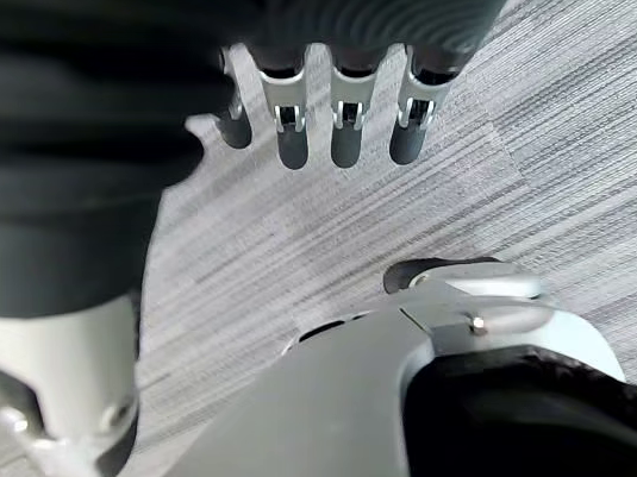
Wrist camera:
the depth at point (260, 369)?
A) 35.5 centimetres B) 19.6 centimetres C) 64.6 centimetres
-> C
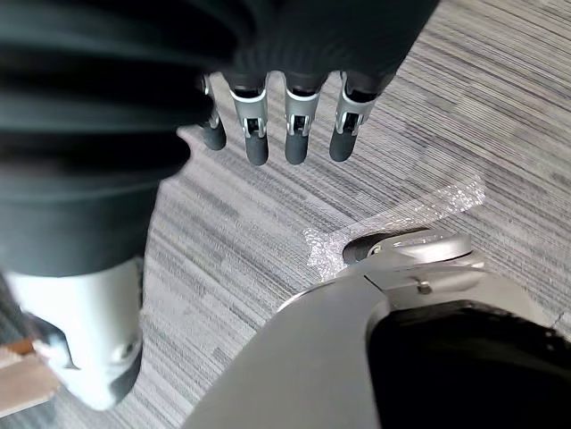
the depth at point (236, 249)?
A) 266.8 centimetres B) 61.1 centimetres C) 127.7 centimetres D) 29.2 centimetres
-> B
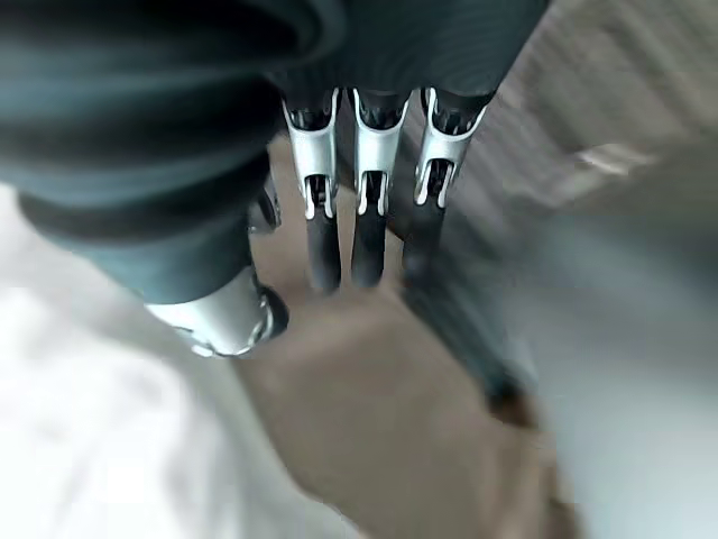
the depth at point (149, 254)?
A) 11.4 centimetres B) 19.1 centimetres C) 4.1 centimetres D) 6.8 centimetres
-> D
